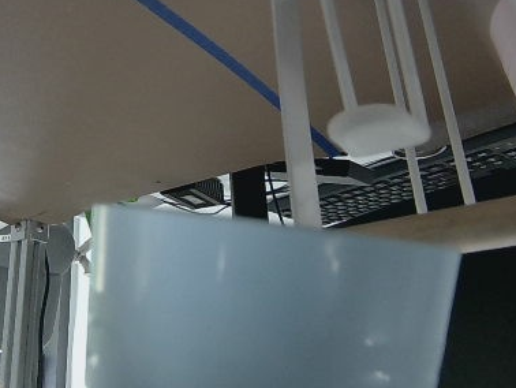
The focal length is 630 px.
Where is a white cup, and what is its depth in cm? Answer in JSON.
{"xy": [261, 353], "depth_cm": 10.7}
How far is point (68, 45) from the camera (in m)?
0.40
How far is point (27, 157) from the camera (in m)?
0.57
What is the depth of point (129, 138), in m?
0.54
